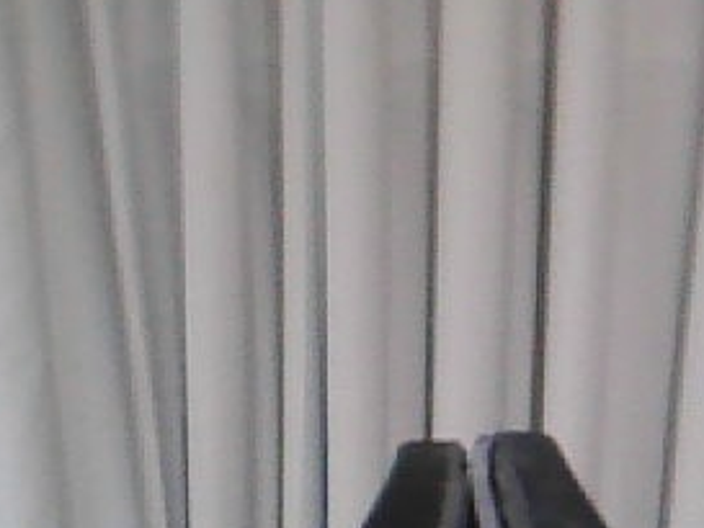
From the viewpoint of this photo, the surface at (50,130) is 117 cm away.
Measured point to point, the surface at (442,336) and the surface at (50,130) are 41 cm apart.
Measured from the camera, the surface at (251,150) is 122 cm away.
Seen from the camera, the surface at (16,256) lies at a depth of 116 cm.
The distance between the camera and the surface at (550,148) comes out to 119 cm.
